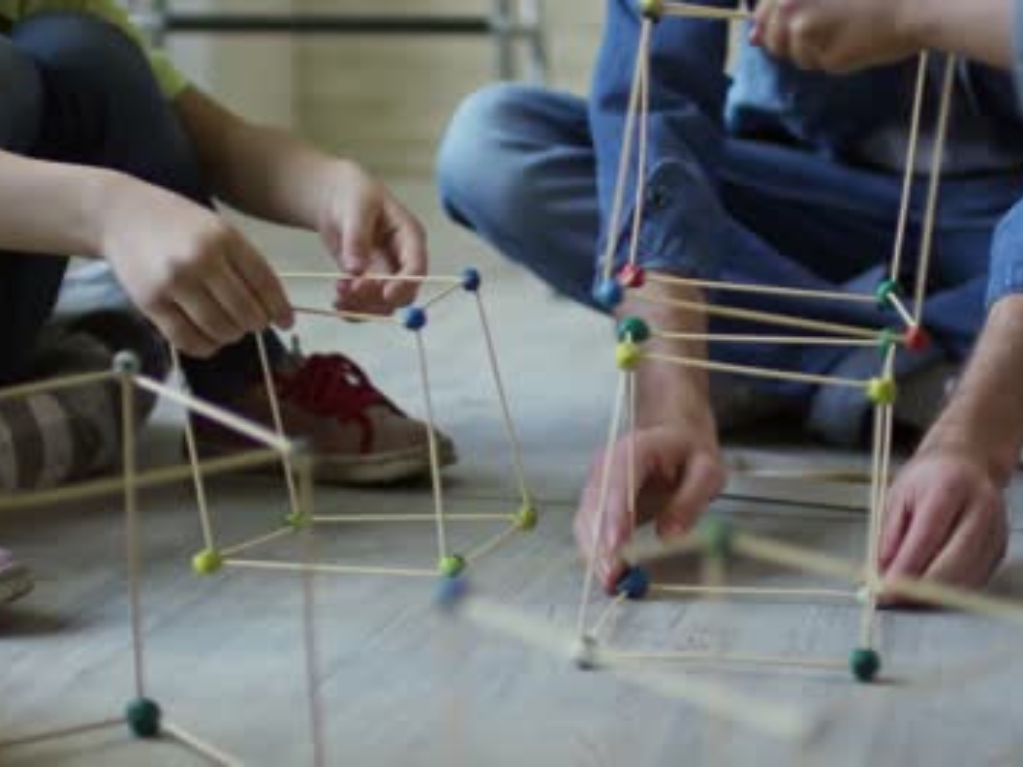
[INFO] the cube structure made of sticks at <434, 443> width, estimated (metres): 0.2
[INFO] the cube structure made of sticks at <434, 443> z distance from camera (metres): 2.0
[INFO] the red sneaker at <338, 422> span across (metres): 0.1
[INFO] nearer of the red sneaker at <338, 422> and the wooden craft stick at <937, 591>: wooden craft stick
